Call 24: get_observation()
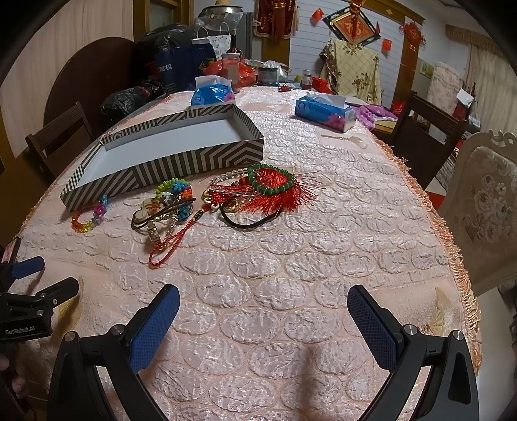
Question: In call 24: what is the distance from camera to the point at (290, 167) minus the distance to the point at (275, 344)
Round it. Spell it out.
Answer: six inches

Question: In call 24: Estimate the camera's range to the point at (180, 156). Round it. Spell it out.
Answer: nine inches

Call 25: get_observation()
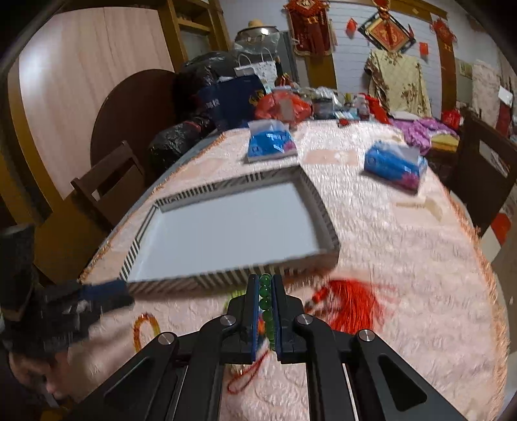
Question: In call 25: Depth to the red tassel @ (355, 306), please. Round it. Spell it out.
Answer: eight inches

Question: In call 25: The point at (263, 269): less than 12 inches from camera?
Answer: yep

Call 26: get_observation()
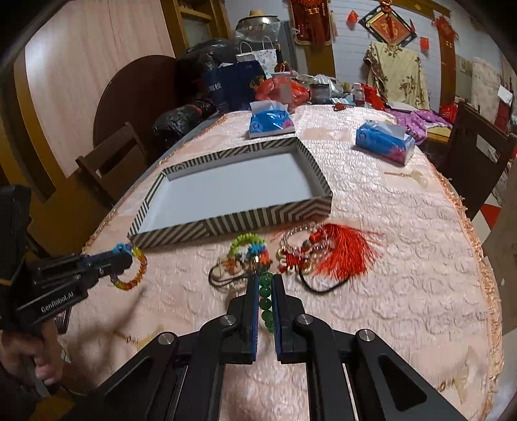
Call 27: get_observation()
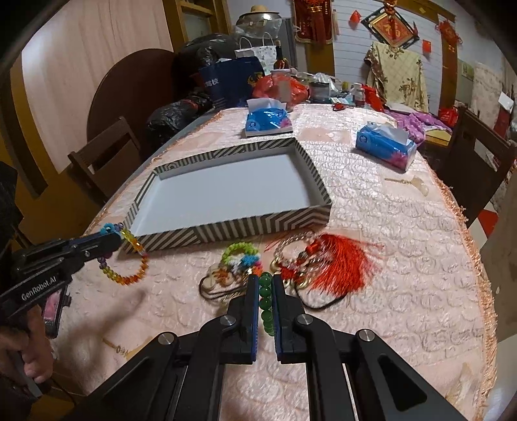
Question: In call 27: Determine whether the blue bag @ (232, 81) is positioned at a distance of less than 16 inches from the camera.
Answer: nope

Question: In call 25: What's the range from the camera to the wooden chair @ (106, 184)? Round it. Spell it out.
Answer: twenty-eight inches

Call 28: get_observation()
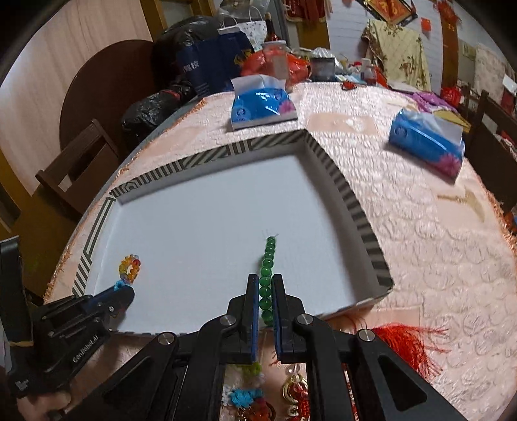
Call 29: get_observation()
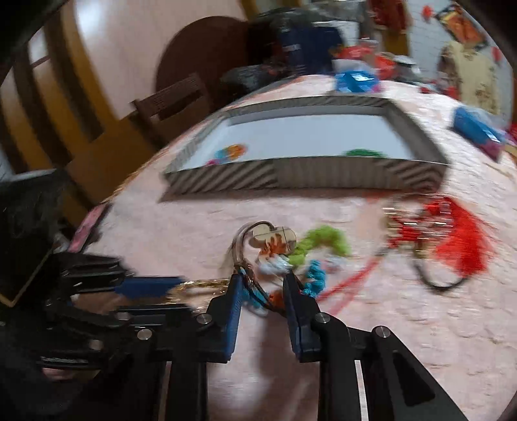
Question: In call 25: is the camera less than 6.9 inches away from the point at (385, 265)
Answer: nope

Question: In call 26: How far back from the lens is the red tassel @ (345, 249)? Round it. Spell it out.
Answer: nine inches

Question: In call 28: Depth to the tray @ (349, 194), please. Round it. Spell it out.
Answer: seven inches

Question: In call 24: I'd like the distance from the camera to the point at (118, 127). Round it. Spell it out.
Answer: eighteen inches

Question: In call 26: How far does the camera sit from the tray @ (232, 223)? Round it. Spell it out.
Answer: eleven inches

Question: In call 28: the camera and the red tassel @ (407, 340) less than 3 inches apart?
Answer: nope

